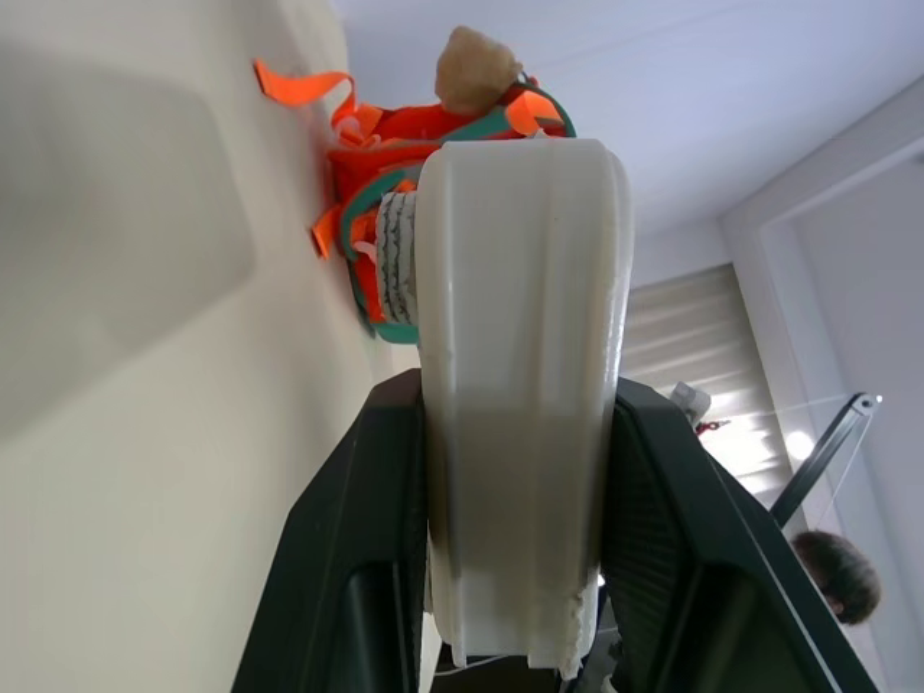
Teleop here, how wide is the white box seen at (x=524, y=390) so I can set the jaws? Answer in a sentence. I'd put it at 1 inch.
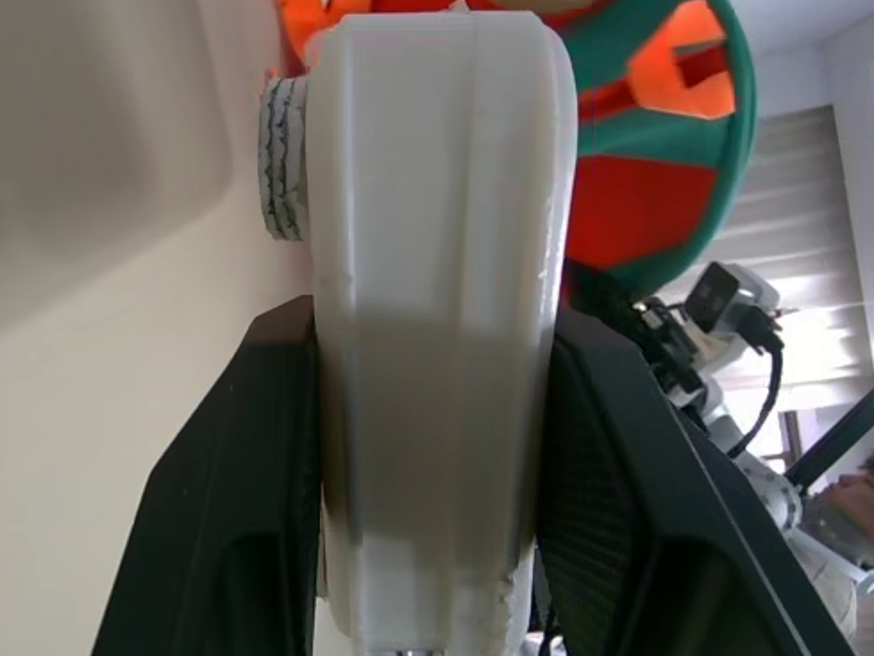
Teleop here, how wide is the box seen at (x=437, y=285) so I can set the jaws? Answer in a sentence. I'd put it at 1 inch.
